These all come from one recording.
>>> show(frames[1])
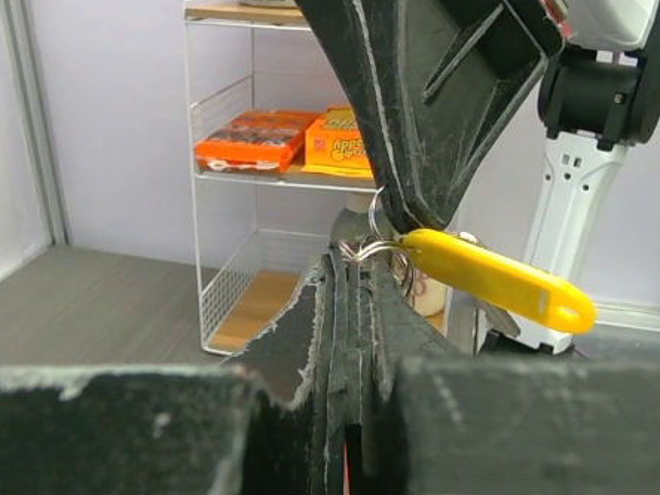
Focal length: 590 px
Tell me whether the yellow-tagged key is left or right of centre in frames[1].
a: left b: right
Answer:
b
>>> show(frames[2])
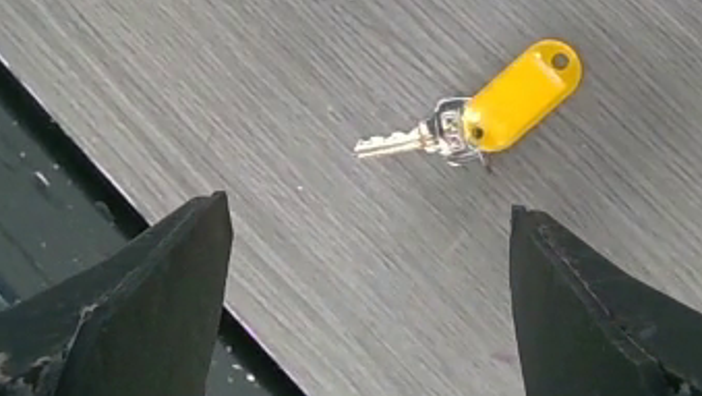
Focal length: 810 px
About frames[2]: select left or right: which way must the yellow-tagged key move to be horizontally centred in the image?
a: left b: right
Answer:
a
